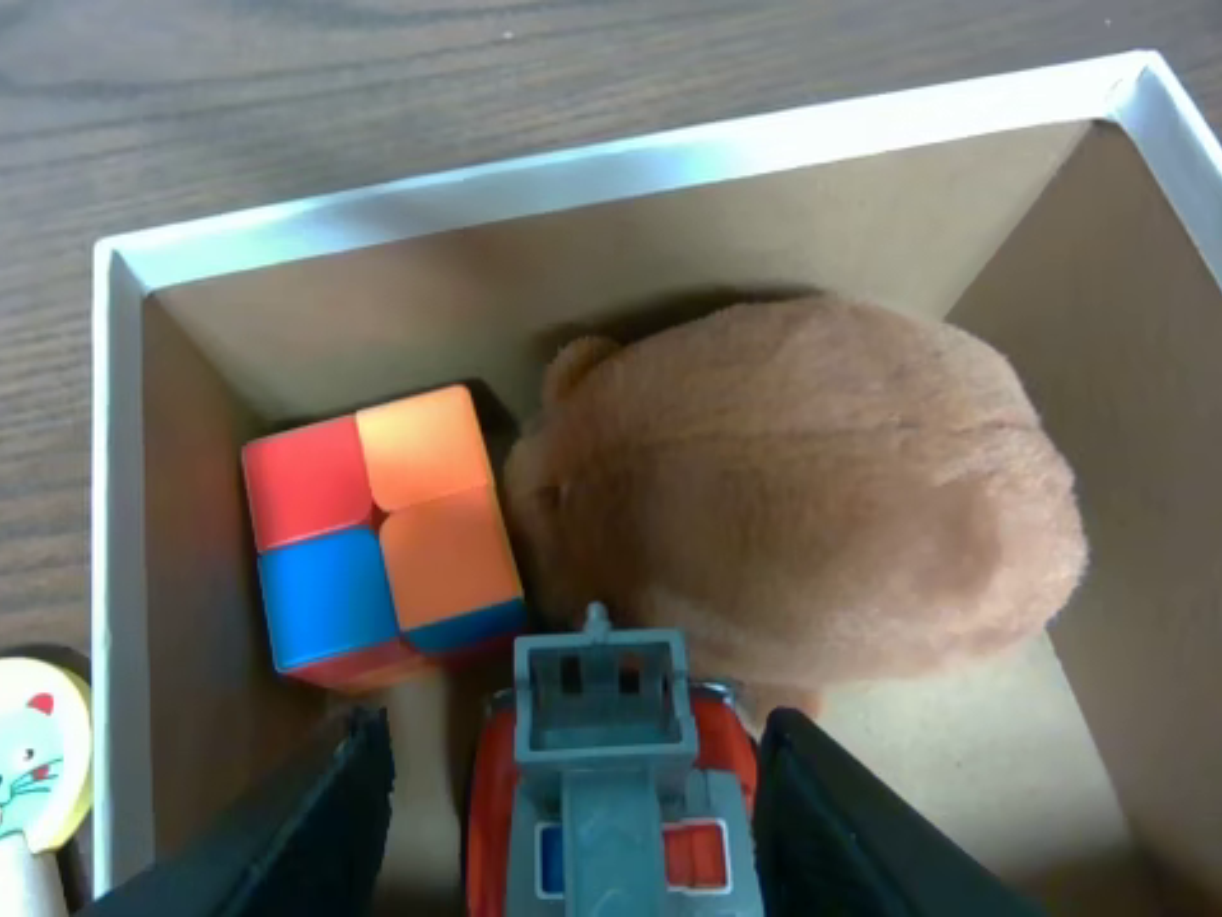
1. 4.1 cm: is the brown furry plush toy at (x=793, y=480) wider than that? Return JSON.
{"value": true}
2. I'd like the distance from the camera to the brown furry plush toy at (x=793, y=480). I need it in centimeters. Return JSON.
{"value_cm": 13.1}
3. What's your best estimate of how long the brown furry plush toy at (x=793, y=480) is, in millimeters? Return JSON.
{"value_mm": 99}
